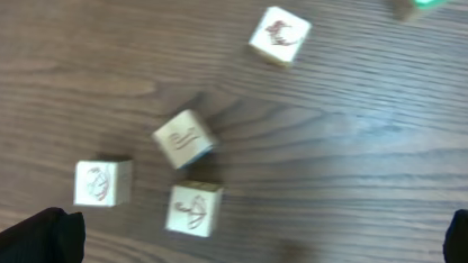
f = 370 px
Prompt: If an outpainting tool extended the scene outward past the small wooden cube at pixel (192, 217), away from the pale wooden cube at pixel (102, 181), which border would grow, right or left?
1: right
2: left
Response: 1

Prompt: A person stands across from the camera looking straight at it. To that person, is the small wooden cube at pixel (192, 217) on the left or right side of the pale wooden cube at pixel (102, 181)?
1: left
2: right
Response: 1

